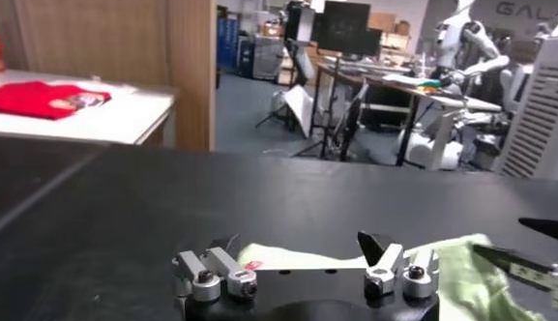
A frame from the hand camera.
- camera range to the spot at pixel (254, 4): 691 cm
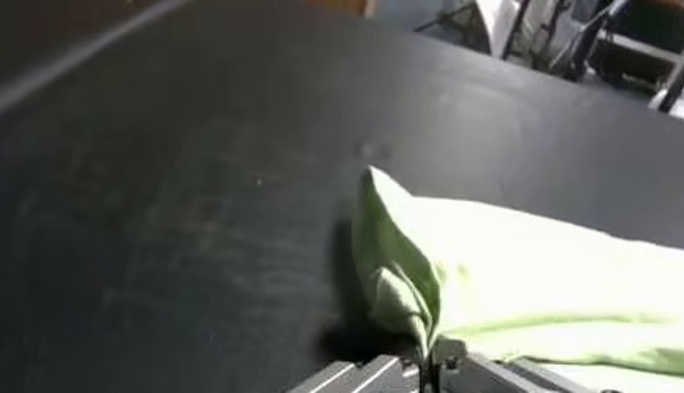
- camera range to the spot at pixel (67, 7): 43 cm
